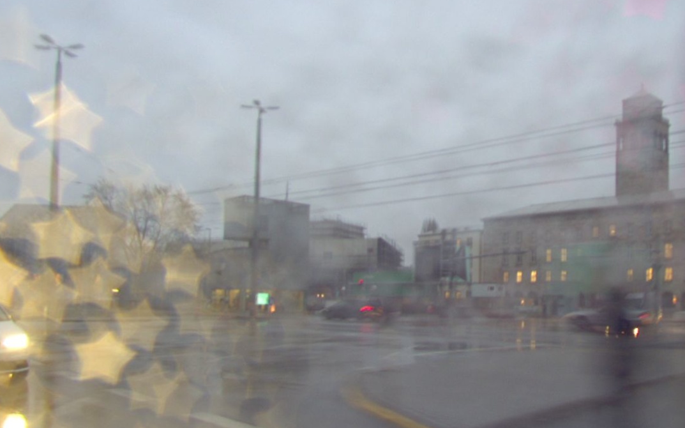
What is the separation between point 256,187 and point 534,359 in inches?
1371

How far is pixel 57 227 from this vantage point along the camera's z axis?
119ft

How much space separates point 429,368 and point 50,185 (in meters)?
30.3

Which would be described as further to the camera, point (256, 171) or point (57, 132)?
point (256, 171)

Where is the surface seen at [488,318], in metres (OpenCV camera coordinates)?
(14.78, 10.23, 62.89)

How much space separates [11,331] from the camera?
11.6 m

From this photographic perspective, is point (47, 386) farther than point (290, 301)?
No

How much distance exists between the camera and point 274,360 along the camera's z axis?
3976 cm

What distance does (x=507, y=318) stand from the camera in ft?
205

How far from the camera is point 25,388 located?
1062 centimetres

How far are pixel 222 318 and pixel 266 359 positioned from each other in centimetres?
477

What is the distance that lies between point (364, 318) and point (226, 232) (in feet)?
138

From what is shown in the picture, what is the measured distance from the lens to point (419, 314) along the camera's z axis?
70074 millimetres

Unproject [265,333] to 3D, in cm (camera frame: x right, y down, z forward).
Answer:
(-465, 714, 3966)

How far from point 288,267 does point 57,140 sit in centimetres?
4605

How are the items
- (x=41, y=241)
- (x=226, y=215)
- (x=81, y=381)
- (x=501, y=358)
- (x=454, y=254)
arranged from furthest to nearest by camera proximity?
1. (x=226, y=215)
2. (x=454, y=254)
3. (x=41, y=241)
4. (x=501, y=358)
5. (x=81, y=381)

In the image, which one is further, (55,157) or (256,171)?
(256,171)

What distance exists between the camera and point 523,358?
12.3 m

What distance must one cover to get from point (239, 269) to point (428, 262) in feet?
73.6

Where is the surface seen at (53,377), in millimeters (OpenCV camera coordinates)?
(-4989, 2800, 11619)

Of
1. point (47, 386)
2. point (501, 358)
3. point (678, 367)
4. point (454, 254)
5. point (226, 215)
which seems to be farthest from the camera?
point (226, 215)

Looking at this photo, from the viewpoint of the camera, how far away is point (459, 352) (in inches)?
608

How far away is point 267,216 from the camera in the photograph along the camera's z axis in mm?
79509
